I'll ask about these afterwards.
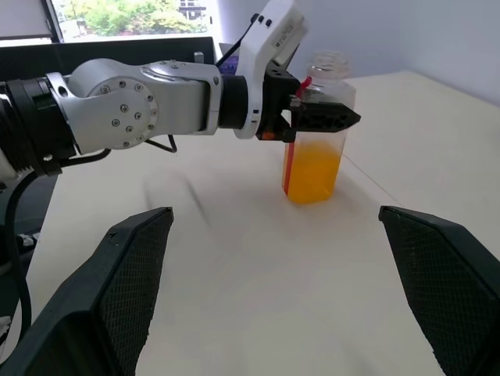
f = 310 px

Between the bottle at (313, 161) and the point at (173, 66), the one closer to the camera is the point at (173, 66).
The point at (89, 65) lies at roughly 21.1cm from the camera.
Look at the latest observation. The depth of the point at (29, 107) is 19.3cm.
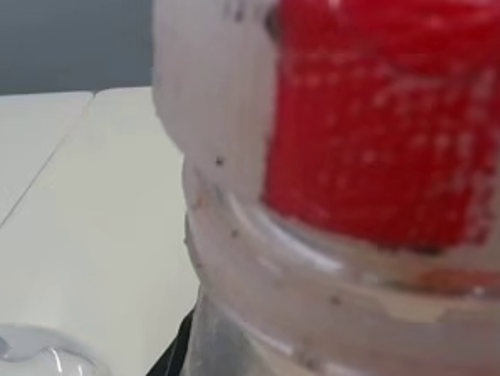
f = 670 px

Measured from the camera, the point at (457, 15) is 11.5cm away.
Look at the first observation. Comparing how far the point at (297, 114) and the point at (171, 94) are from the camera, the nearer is the point at (171, 94).
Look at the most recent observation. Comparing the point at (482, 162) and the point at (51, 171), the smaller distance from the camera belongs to the point at (482, 162).
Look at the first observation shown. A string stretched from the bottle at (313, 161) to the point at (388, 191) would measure 11.4cm.
